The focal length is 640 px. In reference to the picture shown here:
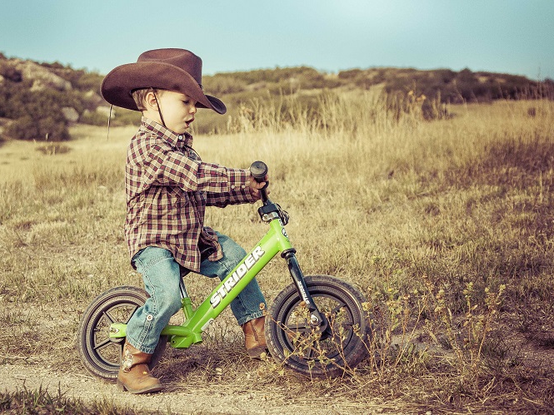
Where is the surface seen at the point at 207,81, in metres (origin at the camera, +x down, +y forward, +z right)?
(-7.29, 37.31, -4.05)

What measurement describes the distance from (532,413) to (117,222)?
6.22 meters

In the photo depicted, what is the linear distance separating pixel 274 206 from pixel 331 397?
1.11 m

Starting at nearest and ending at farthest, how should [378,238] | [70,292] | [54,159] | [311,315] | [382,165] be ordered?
[311,315] → [70,292] → [378,238] → [382,165] → [54,159]

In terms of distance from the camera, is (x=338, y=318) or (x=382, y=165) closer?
(x=338, y=318)

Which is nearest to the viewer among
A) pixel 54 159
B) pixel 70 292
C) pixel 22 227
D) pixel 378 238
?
pixel 70 292

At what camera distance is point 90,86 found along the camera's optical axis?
1327 inches

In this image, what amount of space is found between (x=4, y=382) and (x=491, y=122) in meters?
9.90

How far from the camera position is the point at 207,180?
3337 millimetres

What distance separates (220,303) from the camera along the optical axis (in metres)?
3.69

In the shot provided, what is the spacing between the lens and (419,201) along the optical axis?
8456 mm

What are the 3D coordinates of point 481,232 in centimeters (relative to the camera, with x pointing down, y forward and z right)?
(27, 701, 224)

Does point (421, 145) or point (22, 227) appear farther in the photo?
point (421, 145)

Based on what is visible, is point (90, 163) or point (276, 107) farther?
point (276, 107)

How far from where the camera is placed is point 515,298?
5209 millimetres

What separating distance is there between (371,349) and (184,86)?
5.89 ft

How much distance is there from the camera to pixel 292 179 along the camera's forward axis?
32.9 ft

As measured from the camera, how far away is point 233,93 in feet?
107

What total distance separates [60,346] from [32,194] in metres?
6.17

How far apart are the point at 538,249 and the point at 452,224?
1.19 m

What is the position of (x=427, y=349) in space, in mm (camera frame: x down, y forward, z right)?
(876, 3949, 927)

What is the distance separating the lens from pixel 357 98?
599 inches

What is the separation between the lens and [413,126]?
12325mm
